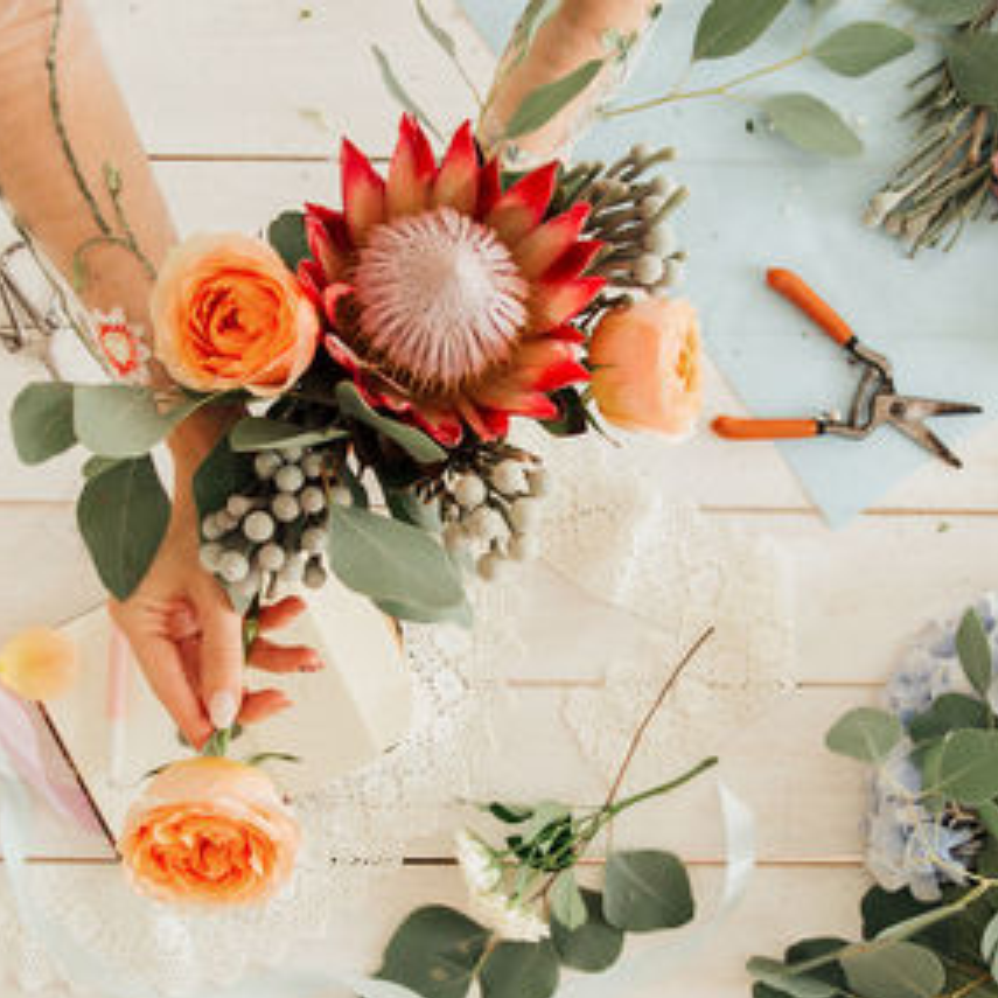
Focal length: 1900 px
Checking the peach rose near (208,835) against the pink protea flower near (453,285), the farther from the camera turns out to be the peach rose.
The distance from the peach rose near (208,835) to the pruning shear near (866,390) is 18.0 in.
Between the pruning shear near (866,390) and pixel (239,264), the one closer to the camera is pixel (239,264).
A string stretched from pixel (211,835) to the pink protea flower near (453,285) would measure 10.8 in.
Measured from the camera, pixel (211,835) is 31.2 in away.
